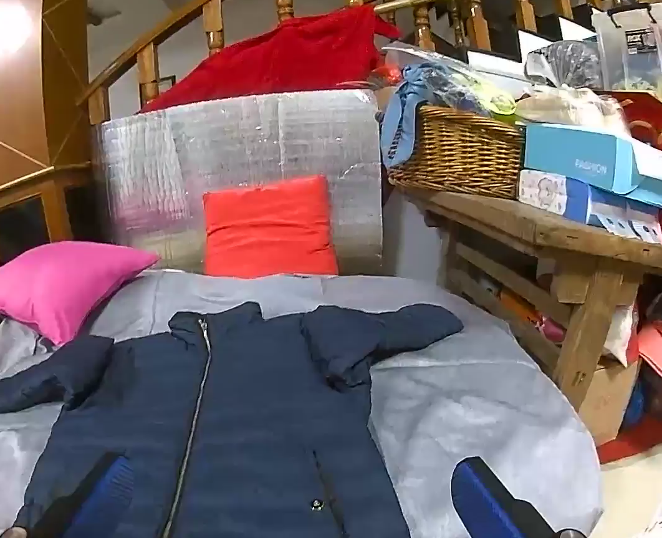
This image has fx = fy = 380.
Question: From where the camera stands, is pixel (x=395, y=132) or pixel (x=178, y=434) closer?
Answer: Pixel (x=178, y=434).

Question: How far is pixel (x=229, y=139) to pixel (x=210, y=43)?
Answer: 15.8 inches.

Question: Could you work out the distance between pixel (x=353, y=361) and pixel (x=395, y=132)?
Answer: 23.9 inches.

